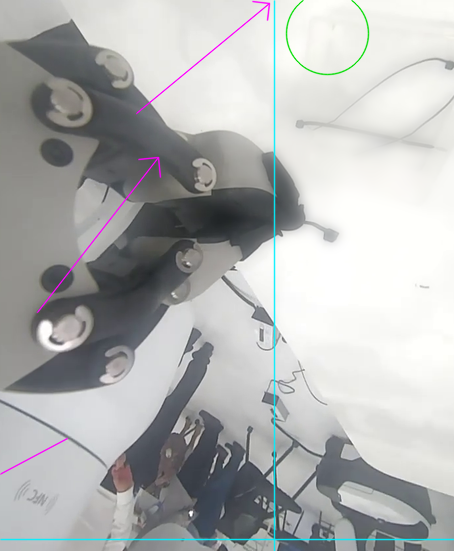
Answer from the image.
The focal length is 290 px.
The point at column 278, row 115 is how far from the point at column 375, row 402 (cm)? 44.0 cm
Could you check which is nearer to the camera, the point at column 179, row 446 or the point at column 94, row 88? The point at column 94, row 88
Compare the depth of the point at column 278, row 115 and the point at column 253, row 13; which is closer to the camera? The point at column 253, row 13
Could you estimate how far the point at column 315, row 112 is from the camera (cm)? 19.8 cm
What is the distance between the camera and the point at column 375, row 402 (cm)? 45.7 cm
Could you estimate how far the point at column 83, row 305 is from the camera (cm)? 6.9 cm
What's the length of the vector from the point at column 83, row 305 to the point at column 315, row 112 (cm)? 20.8 cm
